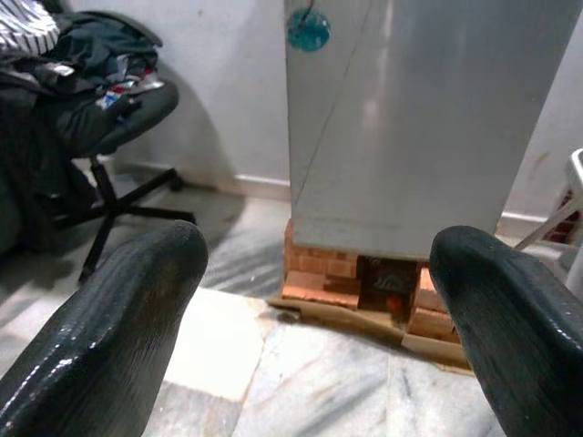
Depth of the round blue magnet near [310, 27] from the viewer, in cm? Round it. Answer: 62 cm.
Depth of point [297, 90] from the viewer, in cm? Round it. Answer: 70 cm.
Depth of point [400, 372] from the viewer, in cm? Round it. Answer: 88 cm.
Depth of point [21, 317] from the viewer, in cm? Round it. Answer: 105 cm.
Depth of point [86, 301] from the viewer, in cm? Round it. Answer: 6 cm.
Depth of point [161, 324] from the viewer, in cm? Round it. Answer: 8 cm.
